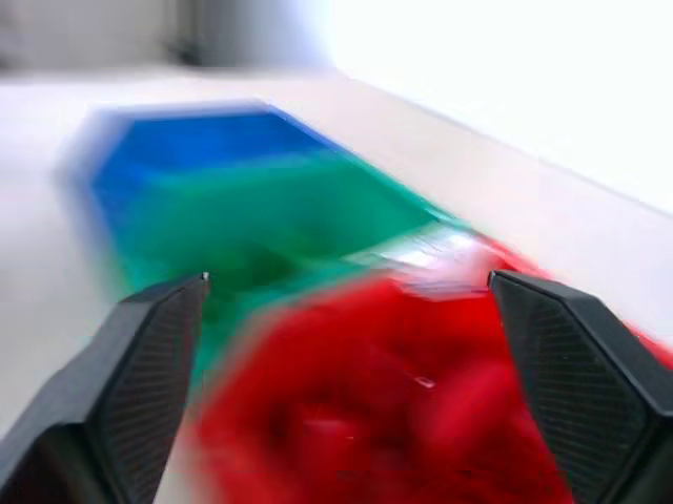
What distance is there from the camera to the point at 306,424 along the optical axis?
0.550 feet

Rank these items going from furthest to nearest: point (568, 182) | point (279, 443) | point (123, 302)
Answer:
point (568, 182) → point (279, 443) → point (123, 302)

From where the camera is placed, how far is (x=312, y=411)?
174 mm

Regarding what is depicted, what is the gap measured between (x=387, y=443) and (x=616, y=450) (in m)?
0.121

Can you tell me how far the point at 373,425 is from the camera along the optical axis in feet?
0.571

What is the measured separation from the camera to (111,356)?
2.38 inches

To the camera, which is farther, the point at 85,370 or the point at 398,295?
the point at 398,295

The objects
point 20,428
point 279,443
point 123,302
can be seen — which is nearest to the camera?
point 20,428

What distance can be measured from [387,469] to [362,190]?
185 millimetres

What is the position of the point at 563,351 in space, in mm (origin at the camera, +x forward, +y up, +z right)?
(72, -18, 40)

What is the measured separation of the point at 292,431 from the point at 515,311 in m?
0.111

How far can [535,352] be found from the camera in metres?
0.081

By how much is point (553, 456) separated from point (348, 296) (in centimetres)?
10.2

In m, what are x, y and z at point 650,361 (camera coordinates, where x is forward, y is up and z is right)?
(0.061, -0.017, 0.048)

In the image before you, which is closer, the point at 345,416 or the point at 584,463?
the point at 584,463

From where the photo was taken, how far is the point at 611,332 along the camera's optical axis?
0.066 meters

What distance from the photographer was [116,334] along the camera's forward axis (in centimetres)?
6.5

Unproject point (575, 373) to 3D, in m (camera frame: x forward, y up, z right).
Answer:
(0.068, -0.021, 0.041)

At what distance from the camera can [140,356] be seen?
6.4 centimetres

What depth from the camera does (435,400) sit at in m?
0.172

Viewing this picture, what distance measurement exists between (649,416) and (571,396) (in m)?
0.015
